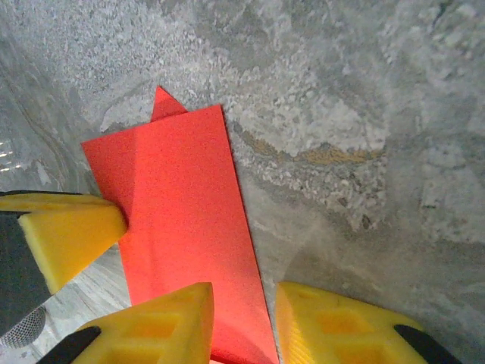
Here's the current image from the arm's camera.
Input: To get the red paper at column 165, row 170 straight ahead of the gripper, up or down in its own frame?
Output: Up
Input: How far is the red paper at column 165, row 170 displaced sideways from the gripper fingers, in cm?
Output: Left: 3 cm
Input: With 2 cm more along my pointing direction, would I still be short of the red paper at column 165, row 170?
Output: Yes
